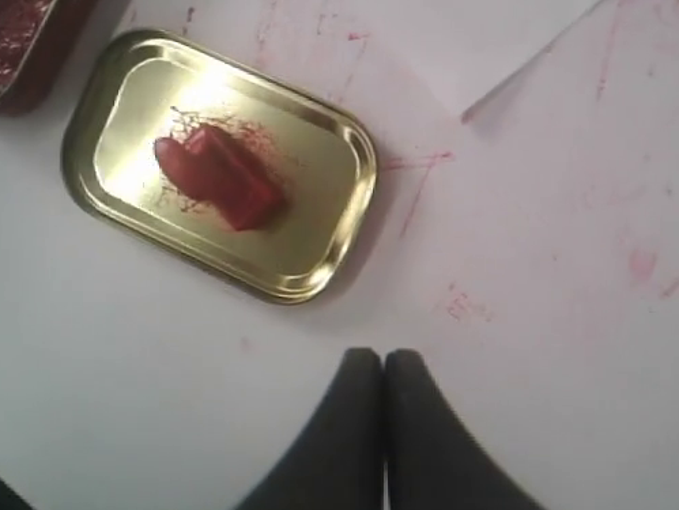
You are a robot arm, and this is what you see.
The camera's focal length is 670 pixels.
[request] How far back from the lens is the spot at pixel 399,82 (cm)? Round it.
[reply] Around 28 cm
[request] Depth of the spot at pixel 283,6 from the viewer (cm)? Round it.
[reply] Around 29 cm
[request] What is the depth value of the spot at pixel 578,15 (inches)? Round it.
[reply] Around 10 in
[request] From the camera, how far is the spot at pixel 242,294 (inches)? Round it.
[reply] Around 11 in
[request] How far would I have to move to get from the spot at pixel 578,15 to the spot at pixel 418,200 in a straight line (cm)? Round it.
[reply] Around 10 cm
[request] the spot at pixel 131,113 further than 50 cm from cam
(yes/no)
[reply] No
